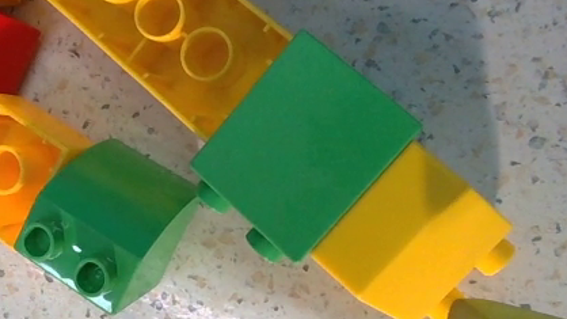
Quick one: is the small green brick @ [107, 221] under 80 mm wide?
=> Yes
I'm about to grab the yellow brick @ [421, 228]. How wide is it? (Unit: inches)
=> 1.2 in wide.
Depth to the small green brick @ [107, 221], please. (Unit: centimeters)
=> It's about 12.7 cm away.
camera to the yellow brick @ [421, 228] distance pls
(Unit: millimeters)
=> 103 mm, roughly.
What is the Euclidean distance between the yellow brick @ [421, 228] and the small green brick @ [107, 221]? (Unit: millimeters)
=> The distance is about 70 mm.
